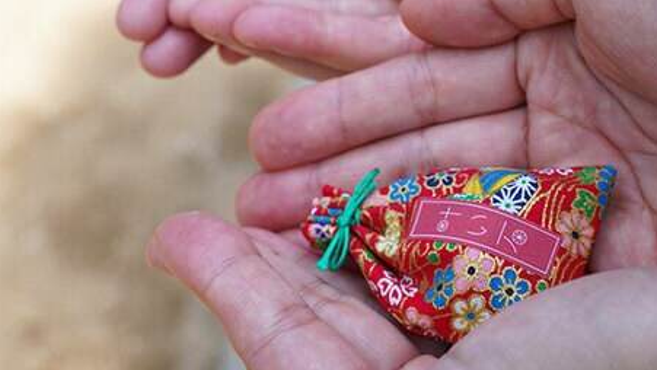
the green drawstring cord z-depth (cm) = 40.7
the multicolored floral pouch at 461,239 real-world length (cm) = 7.0
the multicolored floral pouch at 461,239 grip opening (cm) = 3.9
